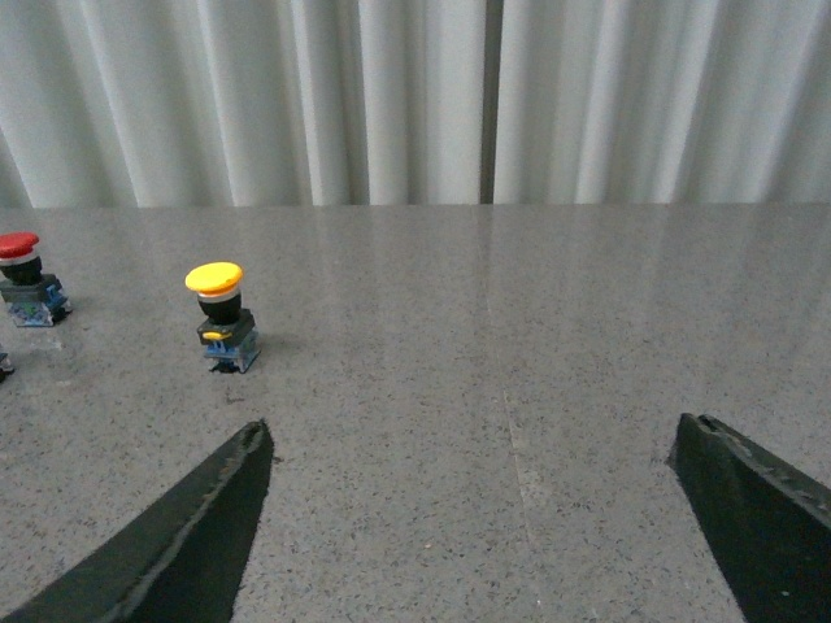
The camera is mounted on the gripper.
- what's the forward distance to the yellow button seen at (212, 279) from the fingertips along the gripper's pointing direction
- approx. 244 millimetres
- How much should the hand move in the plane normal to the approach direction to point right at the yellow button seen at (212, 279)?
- 149 millimetres left, 86 millimetres down
